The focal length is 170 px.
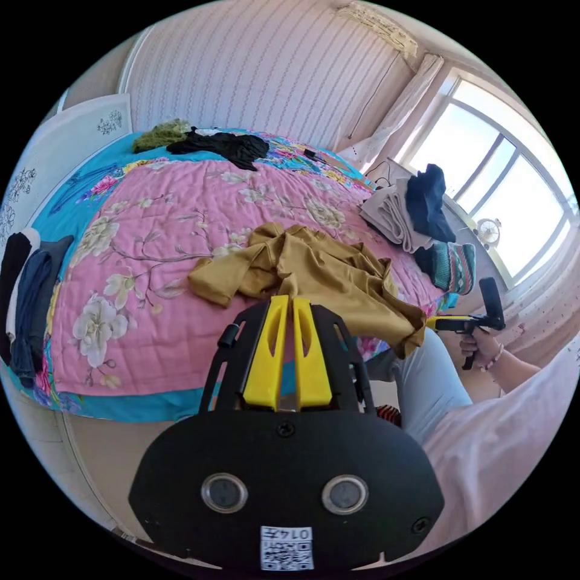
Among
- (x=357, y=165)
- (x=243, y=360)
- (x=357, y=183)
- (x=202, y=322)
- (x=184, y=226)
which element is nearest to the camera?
(x=243, y=360)

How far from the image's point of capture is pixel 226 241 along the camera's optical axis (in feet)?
1.21

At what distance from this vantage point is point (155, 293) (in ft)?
0.83

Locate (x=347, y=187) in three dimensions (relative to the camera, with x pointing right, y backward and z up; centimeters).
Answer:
(37.1, -97.0, 71.9)

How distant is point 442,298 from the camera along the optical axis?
0.69 metres

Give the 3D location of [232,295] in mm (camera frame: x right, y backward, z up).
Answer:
(-106, -293, 0)

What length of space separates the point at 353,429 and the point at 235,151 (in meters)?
1.12

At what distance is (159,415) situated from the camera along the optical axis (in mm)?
207

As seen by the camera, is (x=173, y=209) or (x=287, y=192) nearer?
(x=173, y=209)

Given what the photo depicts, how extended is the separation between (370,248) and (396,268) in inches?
5.36

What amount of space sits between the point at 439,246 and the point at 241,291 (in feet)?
3.16

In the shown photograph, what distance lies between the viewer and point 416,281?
0.61 meters

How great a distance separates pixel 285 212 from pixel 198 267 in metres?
0.37

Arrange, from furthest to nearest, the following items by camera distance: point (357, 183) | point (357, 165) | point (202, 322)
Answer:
1. point (357, 165)
2. point (357, 183)
3. point (202, 322)

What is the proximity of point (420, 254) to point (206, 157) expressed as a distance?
1.21 m

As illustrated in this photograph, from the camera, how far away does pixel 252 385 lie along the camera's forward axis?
6.4 cm

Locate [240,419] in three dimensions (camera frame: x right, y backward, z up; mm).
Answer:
(-18, -47, -42)

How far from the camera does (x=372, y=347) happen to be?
0.45 meters

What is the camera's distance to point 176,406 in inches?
8.58

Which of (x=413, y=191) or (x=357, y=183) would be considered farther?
(x=357, y=183)

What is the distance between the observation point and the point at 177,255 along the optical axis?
30.5 cm

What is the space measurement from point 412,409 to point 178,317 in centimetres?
59.3

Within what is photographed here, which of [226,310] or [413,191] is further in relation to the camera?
[413,191]
